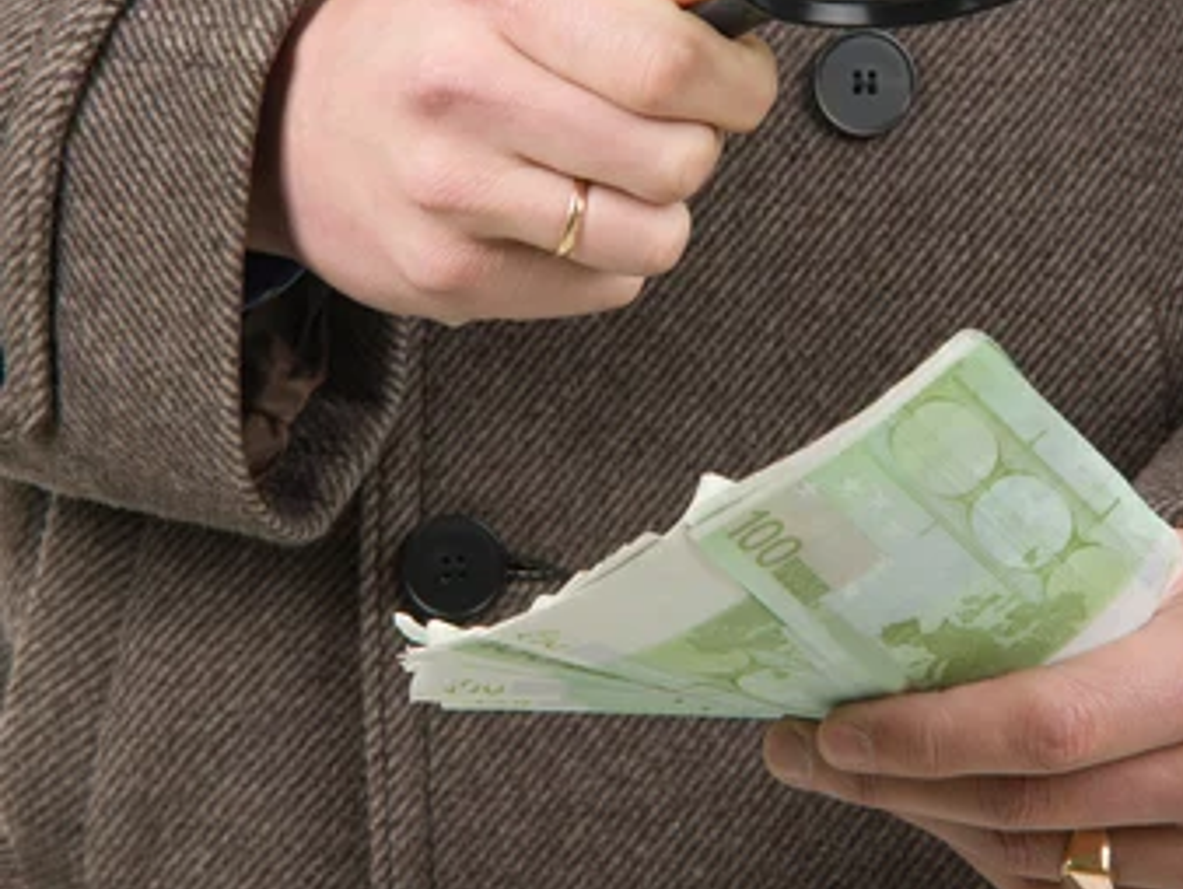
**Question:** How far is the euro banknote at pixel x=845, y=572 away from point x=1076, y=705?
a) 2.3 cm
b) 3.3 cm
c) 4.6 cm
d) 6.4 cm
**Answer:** d)

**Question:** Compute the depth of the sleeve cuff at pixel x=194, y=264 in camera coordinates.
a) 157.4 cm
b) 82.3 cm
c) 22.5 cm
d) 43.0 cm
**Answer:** b)

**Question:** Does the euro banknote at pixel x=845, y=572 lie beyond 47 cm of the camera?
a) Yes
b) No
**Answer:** a)

